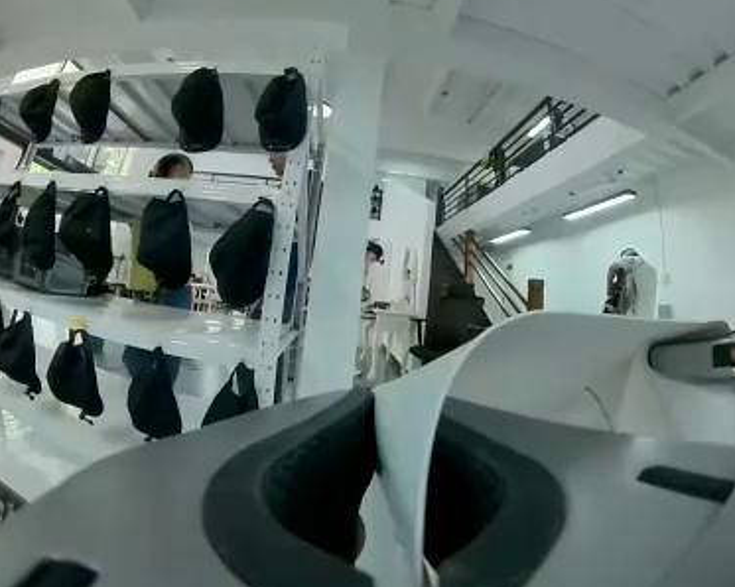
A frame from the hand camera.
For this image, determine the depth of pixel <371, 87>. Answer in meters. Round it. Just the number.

1.24

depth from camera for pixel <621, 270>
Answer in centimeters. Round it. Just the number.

242

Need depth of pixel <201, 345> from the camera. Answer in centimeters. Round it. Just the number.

71

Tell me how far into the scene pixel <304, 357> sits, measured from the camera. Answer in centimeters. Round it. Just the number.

119

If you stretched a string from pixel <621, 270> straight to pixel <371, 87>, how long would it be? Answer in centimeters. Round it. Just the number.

288

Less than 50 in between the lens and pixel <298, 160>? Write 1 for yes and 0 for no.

1

